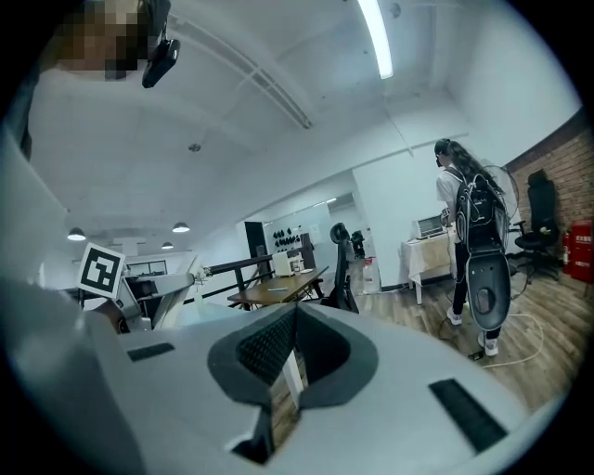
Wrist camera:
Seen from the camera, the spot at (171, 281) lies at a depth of 0.6 ft.
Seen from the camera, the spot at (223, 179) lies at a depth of 12.7 ft.
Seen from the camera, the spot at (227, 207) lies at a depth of 12.5 ft.
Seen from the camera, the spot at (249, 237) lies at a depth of 15.1 ft.
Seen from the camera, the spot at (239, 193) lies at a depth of 11.6 ft.
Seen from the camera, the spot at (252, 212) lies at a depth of 11.2 ft.
